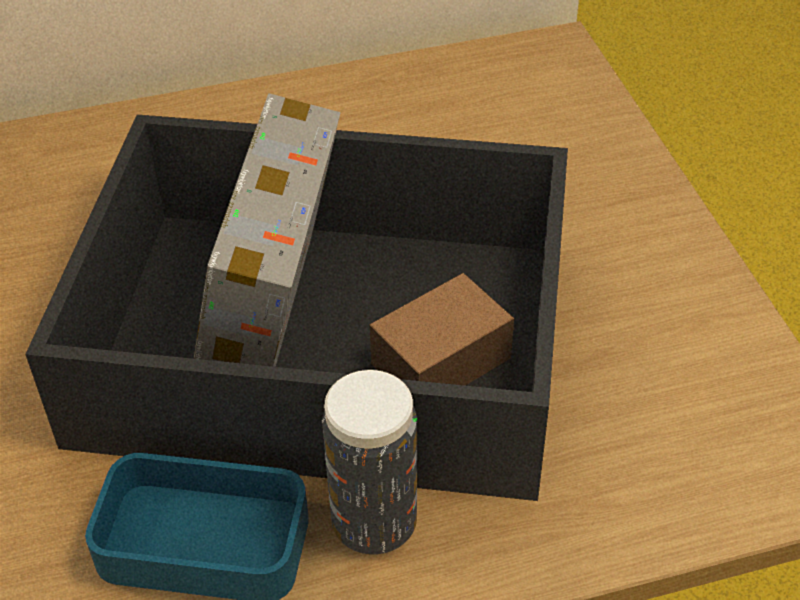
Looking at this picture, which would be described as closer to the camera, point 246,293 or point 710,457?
point 246,293

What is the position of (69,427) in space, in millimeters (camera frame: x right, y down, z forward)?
(-269, 104, 1010)

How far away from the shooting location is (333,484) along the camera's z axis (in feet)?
2.991

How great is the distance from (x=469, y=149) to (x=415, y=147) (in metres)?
0.049

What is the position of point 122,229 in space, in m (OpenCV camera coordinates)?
(-0.248, -0.063, 1.107)

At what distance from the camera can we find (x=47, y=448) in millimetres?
1035

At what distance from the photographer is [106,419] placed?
99.5 centimetres

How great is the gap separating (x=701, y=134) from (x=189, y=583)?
82.04 inches

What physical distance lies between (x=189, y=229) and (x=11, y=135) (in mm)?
260

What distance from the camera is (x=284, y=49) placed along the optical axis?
1419mm

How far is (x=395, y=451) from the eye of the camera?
868 mm

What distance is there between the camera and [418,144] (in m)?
1.117

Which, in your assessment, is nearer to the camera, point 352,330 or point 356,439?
point 356,439

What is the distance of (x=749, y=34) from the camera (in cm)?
301.4

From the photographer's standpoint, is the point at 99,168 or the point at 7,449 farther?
the point at 99,168

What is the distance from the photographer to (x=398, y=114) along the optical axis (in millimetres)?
1343

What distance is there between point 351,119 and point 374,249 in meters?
0.208

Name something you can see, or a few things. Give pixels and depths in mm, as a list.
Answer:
- tray (199, 527): 976 mm
- jar (371, 461): 867 mm
